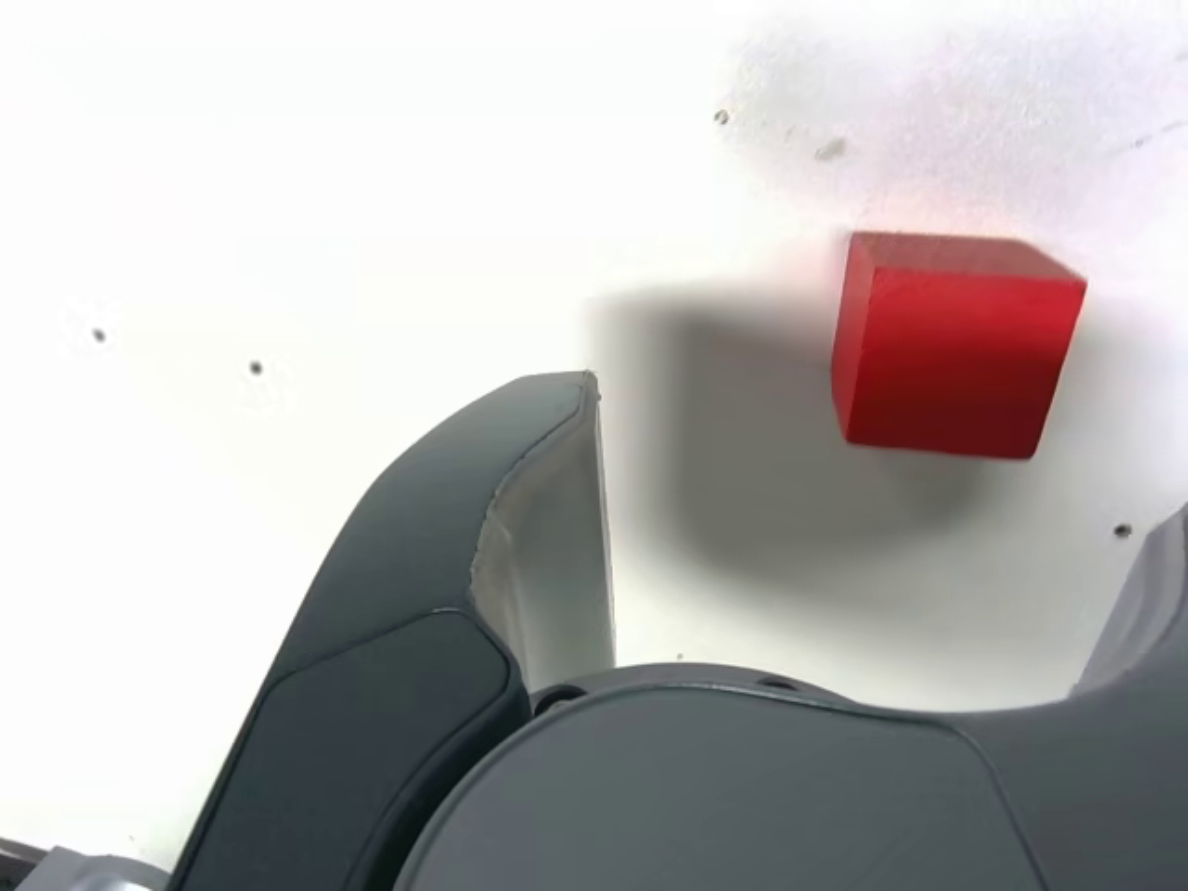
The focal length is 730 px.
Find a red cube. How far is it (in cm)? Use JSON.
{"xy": [956, 342], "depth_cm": 14.7}
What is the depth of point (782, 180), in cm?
17.8
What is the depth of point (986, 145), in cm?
16.6
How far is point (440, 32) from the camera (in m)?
0.179
